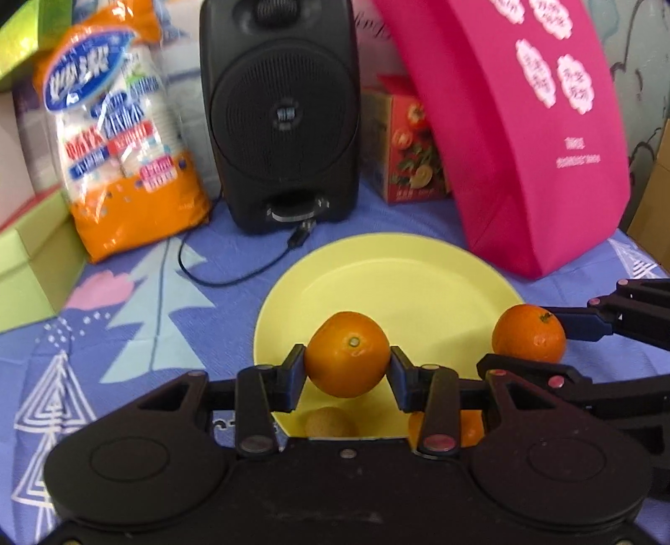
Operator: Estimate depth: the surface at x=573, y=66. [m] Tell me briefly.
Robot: Around 0.228 m.
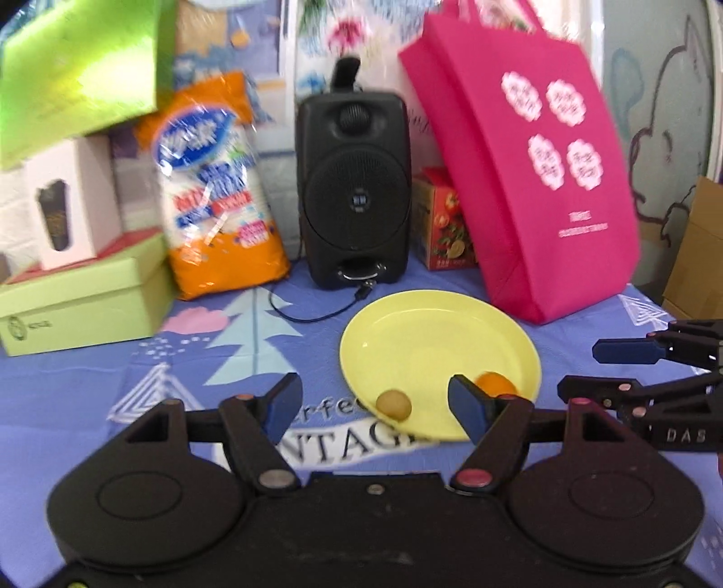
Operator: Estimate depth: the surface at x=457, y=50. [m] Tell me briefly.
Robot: Around 0.321 m.
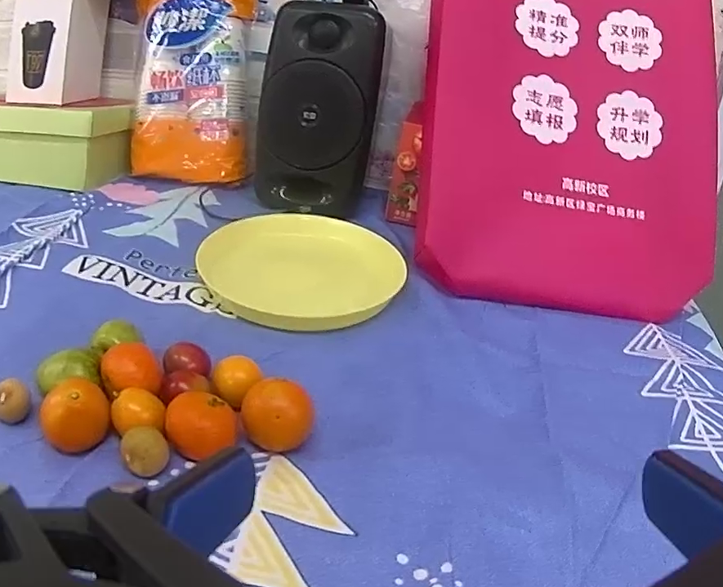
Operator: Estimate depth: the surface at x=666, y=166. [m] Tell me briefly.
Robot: Around 0.546 m.
